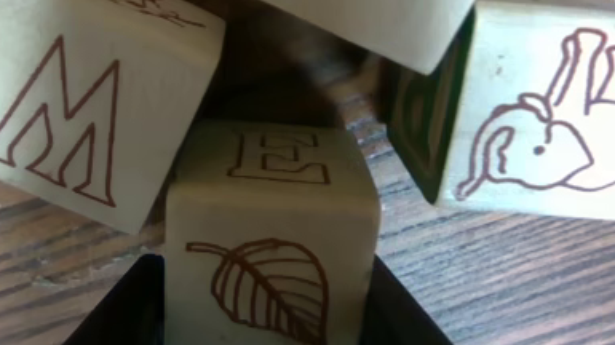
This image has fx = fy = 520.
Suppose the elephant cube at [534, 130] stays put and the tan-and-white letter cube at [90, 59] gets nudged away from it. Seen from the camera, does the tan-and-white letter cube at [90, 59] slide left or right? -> left
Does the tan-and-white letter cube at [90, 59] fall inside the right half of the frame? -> no
